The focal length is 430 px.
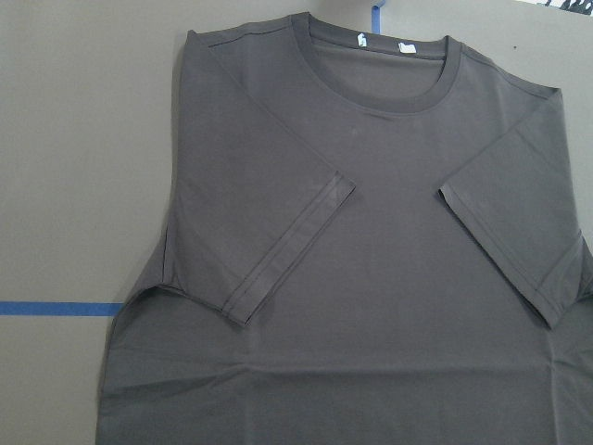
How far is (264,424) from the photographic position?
0.334 m

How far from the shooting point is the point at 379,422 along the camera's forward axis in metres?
0.354

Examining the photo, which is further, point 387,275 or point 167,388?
point 387,275

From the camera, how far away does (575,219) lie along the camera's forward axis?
0.470m

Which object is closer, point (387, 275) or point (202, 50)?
point (387, 275)

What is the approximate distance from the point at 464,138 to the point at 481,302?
0.583 feet

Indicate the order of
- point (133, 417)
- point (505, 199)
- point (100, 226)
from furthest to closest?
point (505, 199) > point (100, 226) > point (133, 417)

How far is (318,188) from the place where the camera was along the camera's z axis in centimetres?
40.7

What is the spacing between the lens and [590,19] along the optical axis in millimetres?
581

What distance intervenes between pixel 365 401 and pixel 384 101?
0.976 feet

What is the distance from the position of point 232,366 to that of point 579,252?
376mm

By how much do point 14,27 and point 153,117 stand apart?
148mm

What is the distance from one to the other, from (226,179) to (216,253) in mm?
69

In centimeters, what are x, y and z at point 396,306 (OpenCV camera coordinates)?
(8.9, 7.4, 38.9)

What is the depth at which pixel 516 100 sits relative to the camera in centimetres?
50.4

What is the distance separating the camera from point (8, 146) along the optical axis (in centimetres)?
35.4

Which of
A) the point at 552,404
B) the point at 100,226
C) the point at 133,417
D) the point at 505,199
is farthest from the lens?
the point at 505,199

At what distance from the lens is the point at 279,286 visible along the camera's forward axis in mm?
370

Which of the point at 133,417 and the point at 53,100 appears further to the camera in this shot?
the point at 53,100

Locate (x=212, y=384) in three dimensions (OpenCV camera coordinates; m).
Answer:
(-0.065, 0.123, 0.333)

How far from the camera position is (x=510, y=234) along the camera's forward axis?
0.440 meters

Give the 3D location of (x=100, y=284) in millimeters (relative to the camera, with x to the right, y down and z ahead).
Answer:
(-155, 47, 339)

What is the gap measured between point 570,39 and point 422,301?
42.7cm
